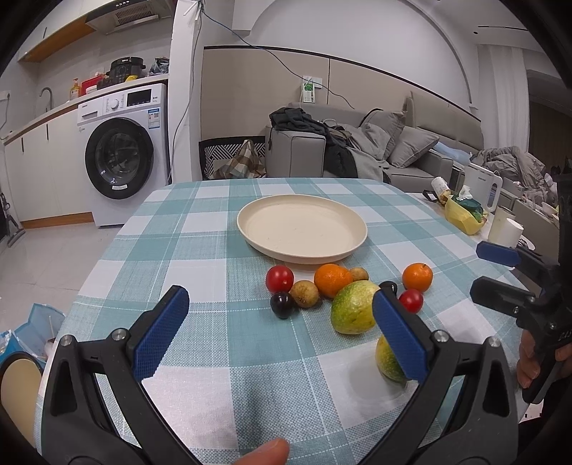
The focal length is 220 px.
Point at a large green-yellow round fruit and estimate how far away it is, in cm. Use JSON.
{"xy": [352, 315], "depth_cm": 16.0}
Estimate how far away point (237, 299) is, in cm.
21.6
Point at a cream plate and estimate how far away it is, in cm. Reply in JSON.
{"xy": [306, 230], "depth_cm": 34.2}
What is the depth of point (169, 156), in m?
1.074
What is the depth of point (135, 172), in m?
1.005
